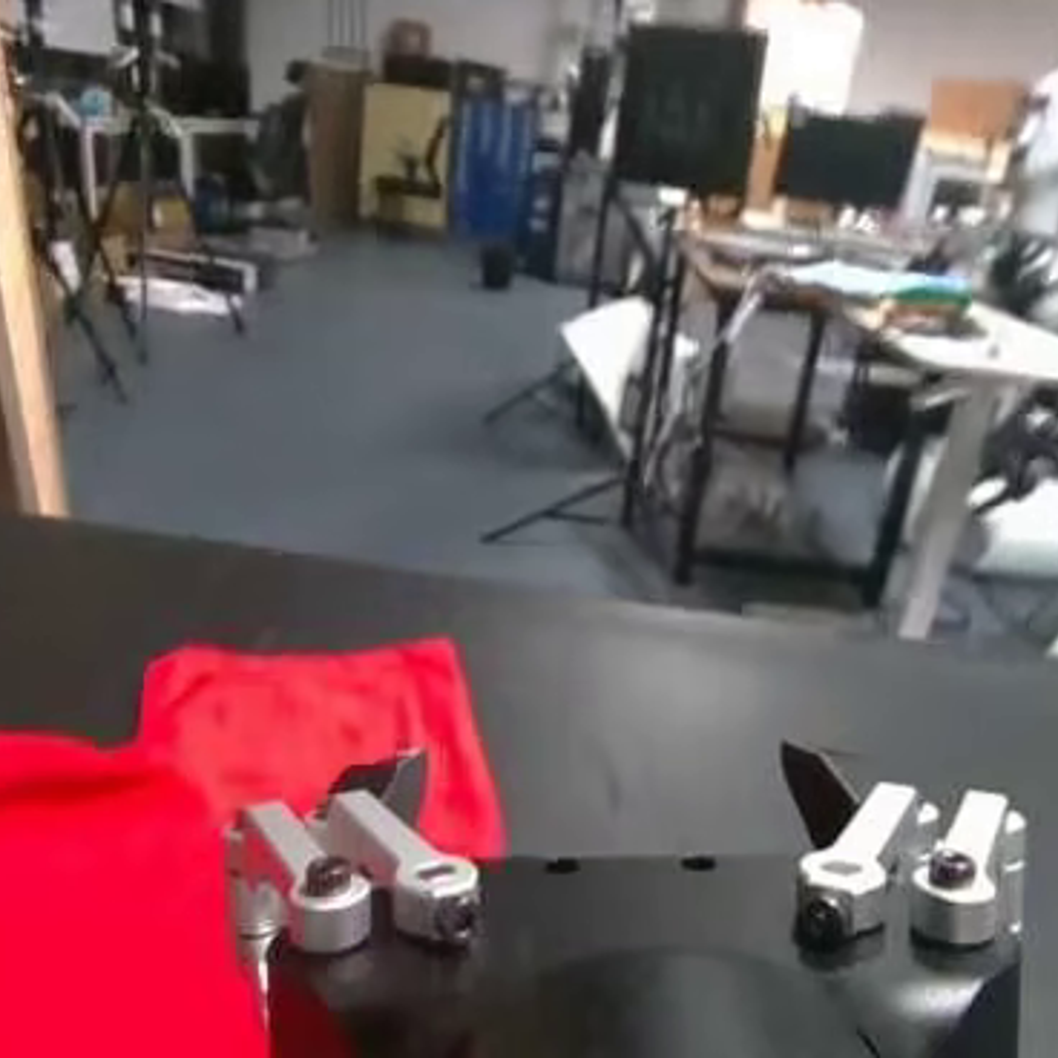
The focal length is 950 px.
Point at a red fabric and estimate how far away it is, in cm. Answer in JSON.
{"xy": [265, 723], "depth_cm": 40.7}
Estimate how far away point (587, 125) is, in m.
2.75
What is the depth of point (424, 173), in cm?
709.2
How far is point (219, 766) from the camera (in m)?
0.38
